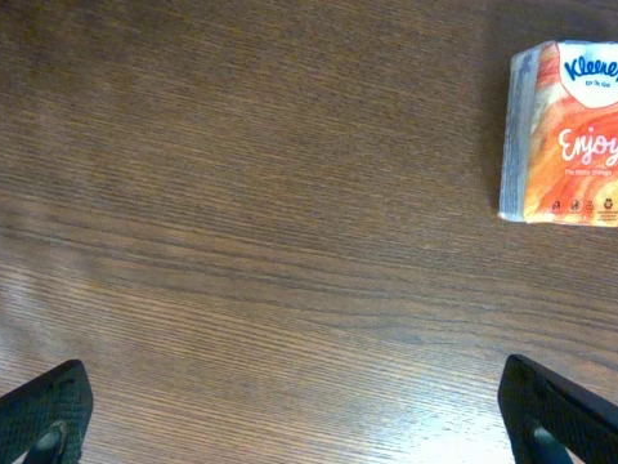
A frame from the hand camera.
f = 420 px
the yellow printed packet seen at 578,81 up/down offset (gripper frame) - 5 cm up
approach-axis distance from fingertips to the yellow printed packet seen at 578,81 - 11 cm
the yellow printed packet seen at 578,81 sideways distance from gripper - 11 cm to the right
